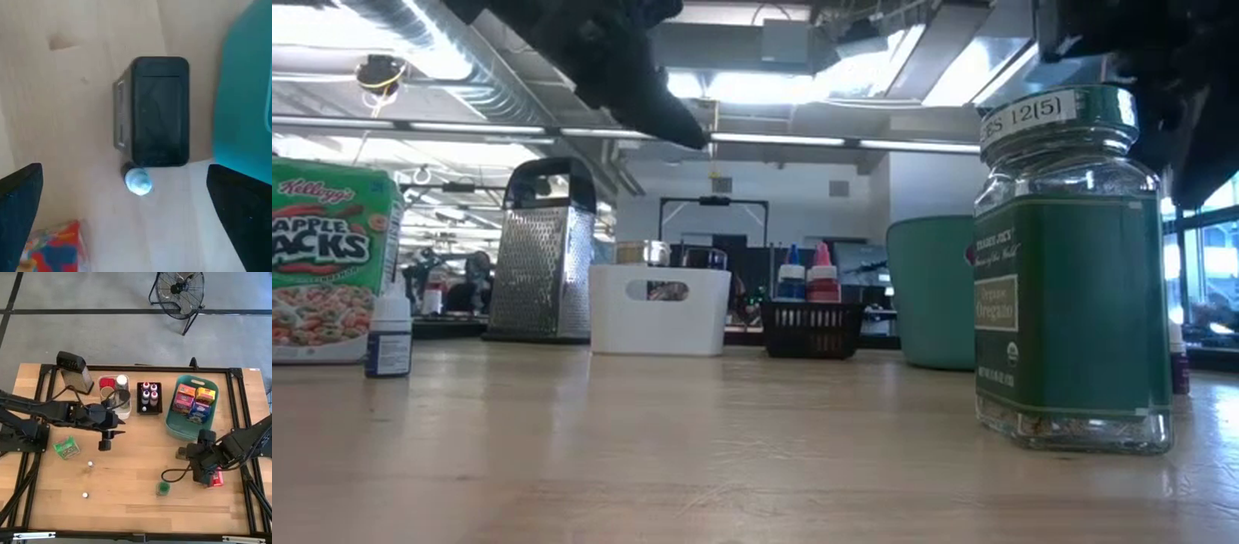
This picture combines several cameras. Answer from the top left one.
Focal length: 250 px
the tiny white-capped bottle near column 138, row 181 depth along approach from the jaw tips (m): 0.05
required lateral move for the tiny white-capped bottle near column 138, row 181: right
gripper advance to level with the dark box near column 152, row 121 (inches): 1
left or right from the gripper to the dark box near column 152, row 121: right
